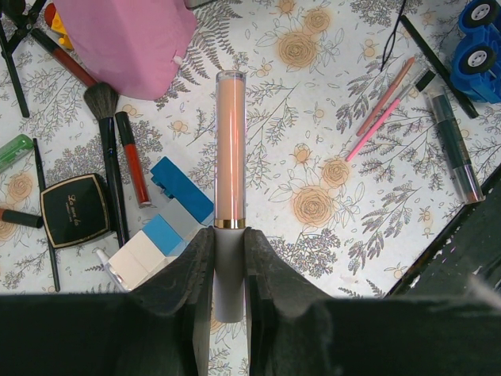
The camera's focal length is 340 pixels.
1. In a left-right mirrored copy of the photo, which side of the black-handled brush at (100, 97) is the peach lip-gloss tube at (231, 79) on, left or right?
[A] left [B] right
A
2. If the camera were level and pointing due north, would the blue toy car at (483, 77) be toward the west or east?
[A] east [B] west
A
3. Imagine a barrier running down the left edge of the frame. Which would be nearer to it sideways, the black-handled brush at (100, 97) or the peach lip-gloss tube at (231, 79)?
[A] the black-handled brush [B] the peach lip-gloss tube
A
